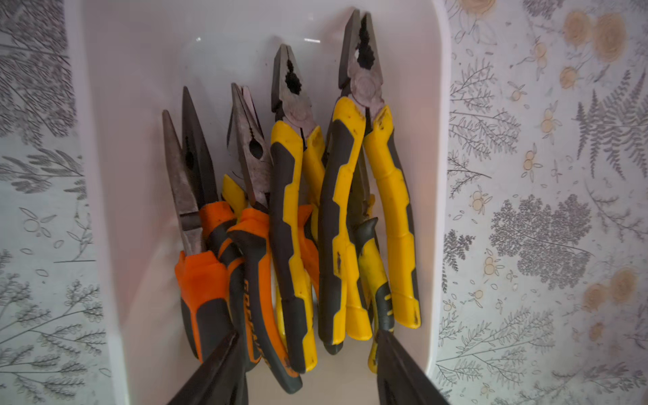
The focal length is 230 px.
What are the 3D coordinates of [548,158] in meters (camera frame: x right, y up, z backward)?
(0.216, 0.045, -0.211)

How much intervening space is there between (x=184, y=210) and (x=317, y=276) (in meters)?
0.078

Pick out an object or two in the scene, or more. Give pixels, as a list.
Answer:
- box [115,175]

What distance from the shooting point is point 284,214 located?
11.9 centimetres

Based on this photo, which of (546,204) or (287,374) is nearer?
(287,374)

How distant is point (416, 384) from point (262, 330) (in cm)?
7.7

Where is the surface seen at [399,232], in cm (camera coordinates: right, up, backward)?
(4.8, -1.2, -13.1)

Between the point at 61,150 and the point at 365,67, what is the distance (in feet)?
0.632

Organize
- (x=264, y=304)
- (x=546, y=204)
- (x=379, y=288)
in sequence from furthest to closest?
1. (x=546, y=204)
2. (x=379, y=288)
3. (x=264, y=304)

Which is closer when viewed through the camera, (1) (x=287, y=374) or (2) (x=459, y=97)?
(1) (x=287, y=374)

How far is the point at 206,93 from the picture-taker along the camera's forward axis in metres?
0.144

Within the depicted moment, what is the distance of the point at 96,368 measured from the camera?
160 millimetres

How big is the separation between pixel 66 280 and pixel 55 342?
4.2cm

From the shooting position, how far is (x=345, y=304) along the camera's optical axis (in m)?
0.119

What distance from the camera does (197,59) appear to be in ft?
0.457

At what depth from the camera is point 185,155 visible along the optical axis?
0.434 ft

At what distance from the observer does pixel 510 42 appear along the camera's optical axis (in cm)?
19.2

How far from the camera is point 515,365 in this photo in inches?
9.04
